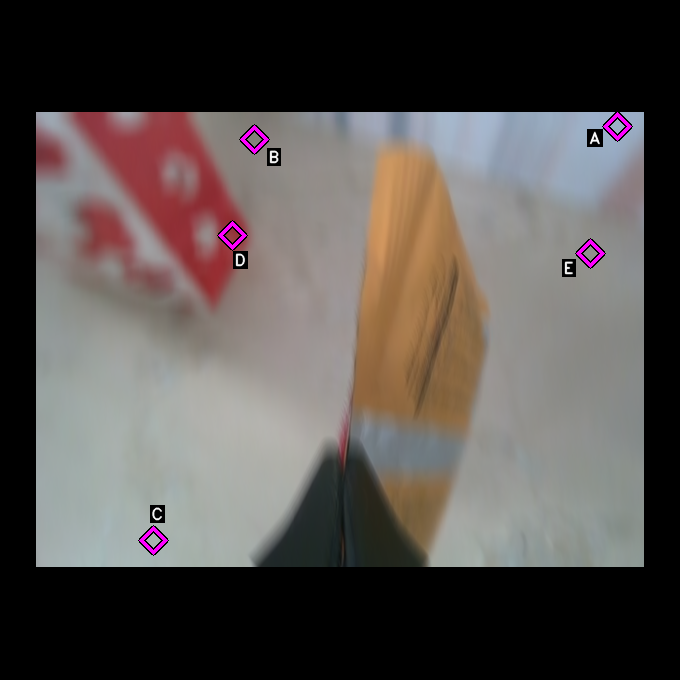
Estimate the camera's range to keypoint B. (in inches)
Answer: 21
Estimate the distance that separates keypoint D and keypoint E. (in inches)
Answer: 15
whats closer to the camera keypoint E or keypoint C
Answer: keypoint C
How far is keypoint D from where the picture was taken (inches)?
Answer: 17
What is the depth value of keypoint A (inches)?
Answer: 14
